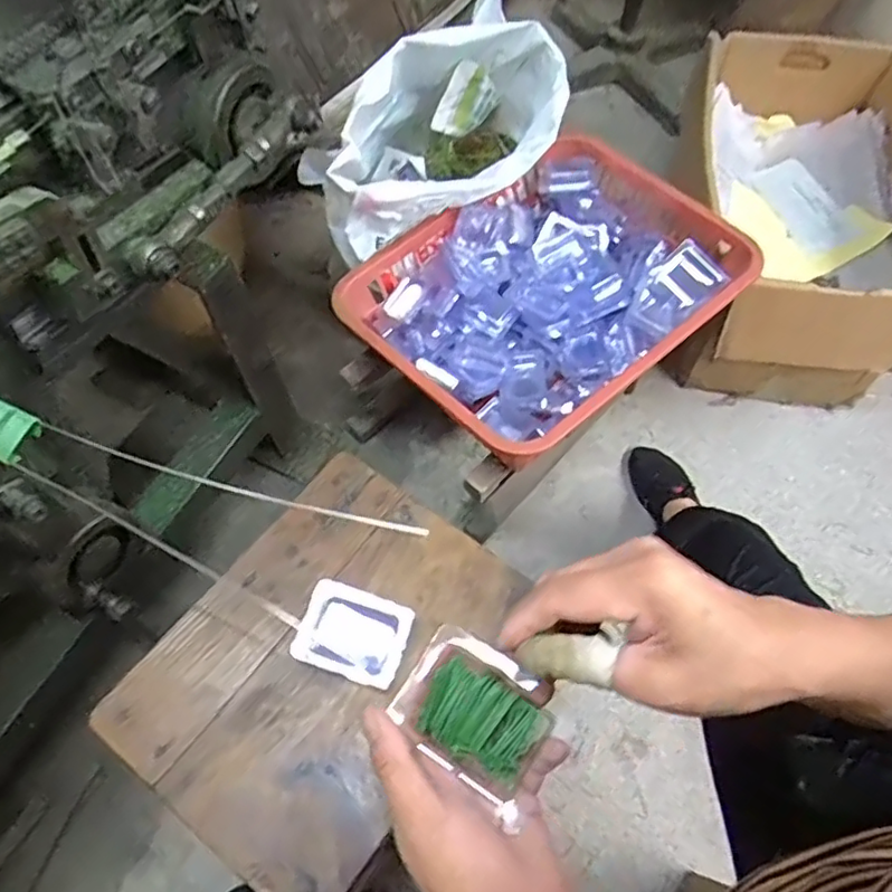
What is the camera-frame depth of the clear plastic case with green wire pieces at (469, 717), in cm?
34.7
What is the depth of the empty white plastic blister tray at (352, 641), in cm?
56.0
